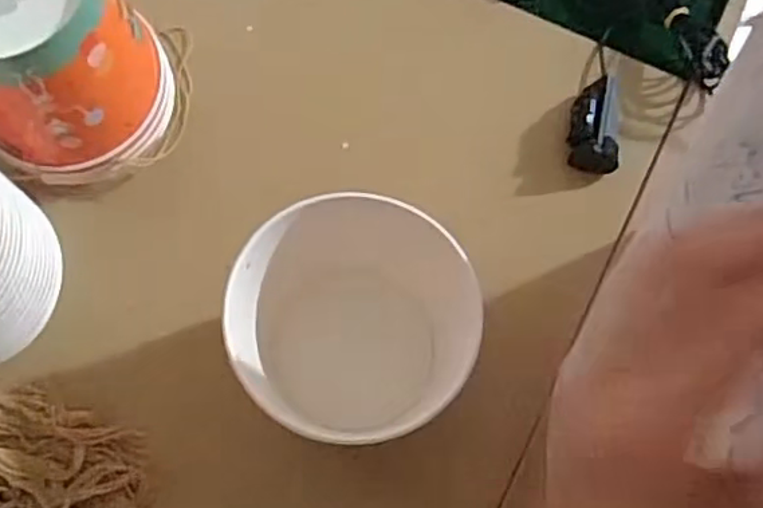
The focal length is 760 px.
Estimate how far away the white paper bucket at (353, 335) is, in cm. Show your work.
Opposite edges: (222, 319), (484, 319)
True span ≈ 19.4 cm
Span in pixels = 484 - 222 = 262 px
Depth = focal length * true span / span in pixels = 760 * 19.4 / 262 = 56.3 cm
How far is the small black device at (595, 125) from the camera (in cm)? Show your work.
Opposite edges: (600, 74), (606, 175)
True span ≈ 8.6 cm
Span in pixels = sqrt((606 - 600)^2 + (175 - 74)^2) = 101 px
Depth = focal length * true span / span in pixels = 760 * 8.6 / 101 = 64.7 cm
